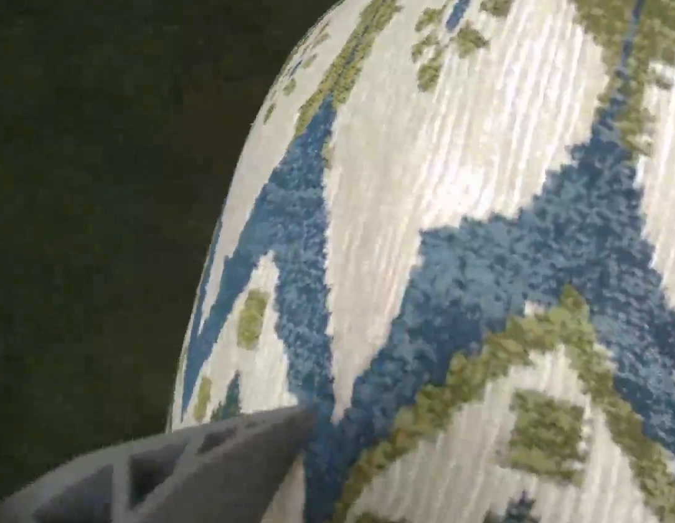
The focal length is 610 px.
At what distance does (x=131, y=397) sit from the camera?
446mm

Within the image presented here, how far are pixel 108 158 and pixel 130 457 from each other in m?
0.362

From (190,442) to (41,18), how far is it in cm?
39.3

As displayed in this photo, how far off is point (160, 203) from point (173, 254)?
0.035 meters

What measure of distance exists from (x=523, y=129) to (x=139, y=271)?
362 millimetres

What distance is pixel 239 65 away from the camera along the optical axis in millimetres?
433

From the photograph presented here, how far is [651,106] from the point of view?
9.8 centimetres

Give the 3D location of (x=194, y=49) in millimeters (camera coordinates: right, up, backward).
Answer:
(-99, 142, -424)

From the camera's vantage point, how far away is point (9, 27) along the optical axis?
15.49 inches

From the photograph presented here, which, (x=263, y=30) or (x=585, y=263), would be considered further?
(x=263, y=30)

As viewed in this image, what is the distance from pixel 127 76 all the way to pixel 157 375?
7.93 inches

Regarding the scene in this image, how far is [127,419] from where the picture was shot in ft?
1.474

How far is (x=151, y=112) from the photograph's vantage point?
42.0 cm

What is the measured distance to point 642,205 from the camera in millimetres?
98

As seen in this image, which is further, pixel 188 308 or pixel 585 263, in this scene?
pixel 188 308

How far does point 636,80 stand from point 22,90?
397 mm

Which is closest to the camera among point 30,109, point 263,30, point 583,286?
point 583,286

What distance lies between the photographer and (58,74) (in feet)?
1.322

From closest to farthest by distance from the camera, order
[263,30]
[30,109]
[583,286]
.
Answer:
[583,286] → [30,109] → [263,30]

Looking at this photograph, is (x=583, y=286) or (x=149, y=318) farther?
(x=149, y=318)

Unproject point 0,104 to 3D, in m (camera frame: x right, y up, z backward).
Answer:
(-0.212, 0.096, -0.394)

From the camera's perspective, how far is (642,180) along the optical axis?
9.8 cm

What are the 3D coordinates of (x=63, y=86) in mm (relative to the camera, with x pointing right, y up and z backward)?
(-176, 110, -404)
